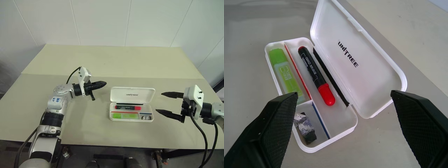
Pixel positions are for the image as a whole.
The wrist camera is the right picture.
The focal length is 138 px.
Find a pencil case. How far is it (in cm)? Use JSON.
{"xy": [363, 66], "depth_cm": 19.2}
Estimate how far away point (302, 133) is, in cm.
18.4
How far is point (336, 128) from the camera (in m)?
0.206
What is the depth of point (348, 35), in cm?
20.5
